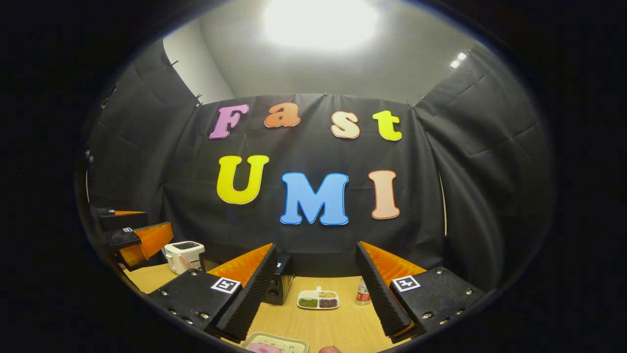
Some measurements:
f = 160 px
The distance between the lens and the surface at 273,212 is 0.738 m.
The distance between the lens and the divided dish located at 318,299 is 0.442 m.
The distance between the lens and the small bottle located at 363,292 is 0.380 m.
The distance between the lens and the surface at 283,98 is 0.978 m.
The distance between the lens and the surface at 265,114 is 0.924 m.
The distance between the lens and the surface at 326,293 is 0.483 m.
